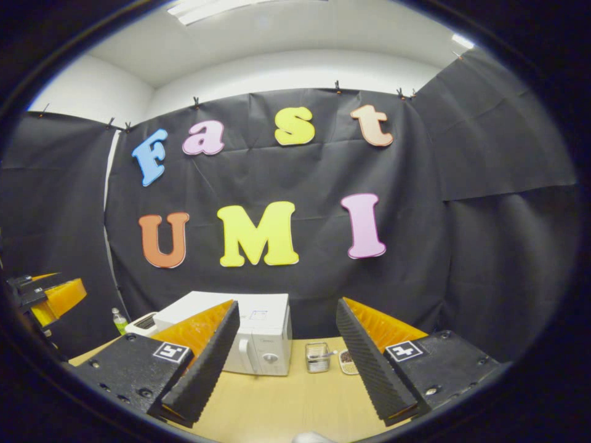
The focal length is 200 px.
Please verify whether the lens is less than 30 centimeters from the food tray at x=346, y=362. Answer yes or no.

No

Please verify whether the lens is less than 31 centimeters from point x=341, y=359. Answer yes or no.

No

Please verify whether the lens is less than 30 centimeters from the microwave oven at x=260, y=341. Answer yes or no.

No

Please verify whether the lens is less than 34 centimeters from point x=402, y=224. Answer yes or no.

No

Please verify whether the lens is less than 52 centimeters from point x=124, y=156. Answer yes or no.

No

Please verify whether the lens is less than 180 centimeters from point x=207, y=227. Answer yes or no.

Yes

